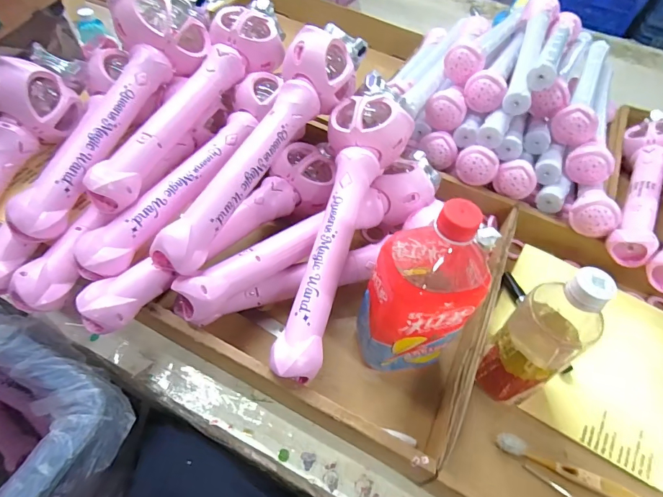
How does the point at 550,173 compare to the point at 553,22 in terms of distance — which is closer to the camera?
the point at 550,173

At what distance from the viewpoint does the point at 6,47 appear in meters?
0.477

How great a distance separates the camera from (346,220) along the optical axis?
1.407 ft

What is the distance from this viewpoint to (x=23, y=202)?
0.378 metres

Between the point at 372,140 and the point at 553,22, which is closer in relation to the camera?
the point at 372,140

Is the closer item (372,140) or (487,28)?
(372,140)

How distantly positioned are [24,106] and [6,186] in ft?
0.297

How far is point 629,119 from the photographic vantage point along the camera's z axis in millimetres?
728

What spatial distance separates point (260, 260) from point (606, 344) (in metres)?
0.413

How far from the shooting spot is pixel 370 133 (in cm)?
46.6

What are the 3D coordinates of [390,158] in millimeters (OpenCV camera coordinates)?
(72, -109, 487)

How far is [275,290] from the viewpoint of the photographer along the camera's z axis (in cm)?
44.8

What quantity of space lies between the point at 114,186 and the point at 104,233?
1.82 inches

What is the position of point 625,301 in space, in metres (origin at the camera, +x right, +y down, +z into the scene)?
(0.370, 0.067, 0.506)

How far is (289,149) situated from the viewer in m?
0.528

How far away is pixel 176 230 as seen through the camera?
37.2 cm

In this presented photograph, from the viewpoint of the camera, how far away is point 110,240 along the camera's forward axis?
385 mm

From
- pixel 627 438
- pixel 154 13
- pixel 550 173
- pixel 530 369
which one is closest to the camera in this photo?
pixel 530 369

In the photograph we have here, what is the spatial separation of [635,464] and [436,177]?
0.378 metres

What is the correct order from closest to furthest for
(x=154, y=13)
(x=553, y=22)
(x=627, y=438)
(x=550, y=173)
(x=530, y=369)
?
(x=530, y=369), (x=627, y=438), (x=154, y=13), (x=550, y=173), (x=553, y=22)

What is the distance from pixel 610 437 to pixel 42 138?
70.8 cm

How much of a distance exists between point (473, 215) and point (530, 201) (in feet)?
1.057

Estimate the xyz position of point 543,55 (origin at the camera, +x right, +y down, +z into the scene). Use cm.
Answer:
(29.0, -26.3, 55.0)
